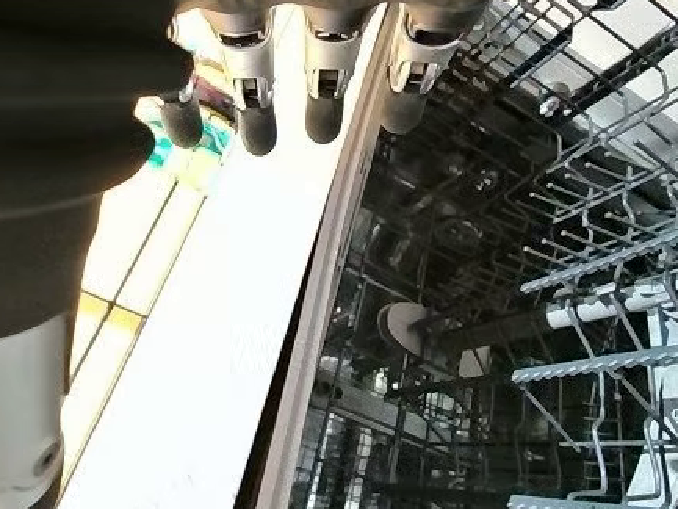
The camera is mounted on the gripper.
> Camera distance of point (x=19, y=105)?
That's 4.3cm.
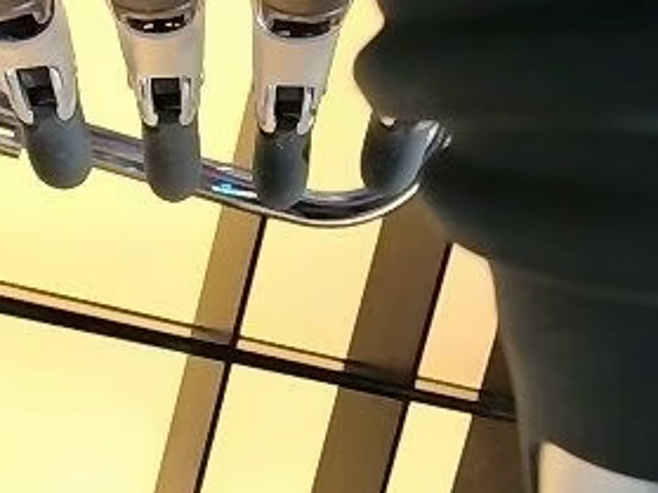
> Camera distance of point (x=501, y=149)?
That's 6.1cm.
